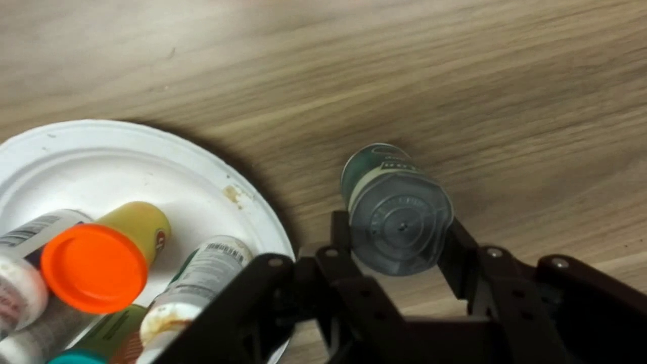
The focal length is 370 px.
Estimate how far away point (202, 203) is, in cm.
23.7
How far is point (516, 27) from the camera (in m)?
0.204
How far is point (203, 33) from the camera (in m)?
0.206
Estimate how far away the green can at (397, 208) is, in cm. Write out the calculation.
True span ≈ 4.1 cm
Endpoints: (348, 218), (449, 198)
Apparent span = √((449 - 348)² + (218 - 198)²) = 103 px
Distance from the camera = focal length × true span / apparent span = 370 × 4.1 / 103 = 14.7 cm
